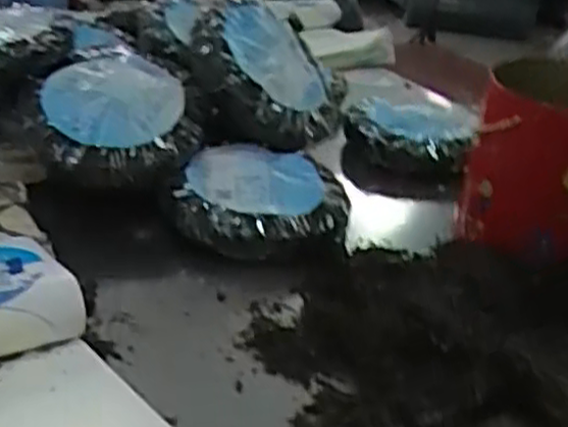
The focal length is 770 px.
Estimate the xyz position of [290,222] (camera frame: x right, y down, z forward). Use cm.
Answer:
(0.6, 0.9, 78.3)

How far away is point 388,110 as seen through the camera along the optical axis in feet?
3.512

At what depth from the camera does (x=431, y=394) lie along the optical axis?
576mm

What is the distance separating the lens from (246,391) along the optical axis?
617 mm

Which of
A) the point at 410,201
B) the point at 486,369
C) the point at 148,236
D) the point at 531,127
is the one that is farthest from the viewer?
the point at 410,201

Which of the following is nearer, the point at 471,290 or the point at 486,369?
the point at 486,369

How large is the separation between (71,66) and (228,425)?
44.4cm

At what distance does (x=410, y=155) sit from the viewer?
995mm

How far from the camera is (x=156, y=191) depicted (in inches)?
31.65

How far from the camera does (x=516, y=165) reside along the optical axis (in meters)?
0.782

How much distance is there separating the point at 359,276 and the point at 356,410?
199 millimetres

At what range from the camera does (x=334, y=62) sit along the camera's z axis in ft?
4.590

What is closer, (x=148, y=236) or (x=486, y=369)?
(x=486, y=369)

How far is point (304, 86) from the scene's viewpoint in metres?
0.965

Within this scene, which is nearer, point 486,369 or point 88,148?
point 486,369

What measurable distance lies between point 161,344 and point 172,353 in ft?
0.049

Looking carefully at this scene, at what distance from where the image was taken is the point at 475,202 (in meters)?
0.828

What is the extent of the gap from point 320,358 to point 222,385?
0.088 m

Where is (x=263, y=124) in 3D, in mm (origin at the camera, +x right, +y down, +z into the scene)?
(-23, -101, 873)

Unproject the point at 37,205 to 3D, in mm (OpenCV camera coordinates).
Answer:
(-256, -8, 792)

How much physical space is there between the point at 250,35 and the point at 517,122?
1.015ft

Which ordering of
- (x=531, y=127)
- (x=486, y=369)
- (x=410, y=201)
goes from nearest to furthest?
(x=486, y=369) < (x=531, y=127) < (x=410, y=201)

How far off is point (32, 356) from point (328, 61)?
895mm
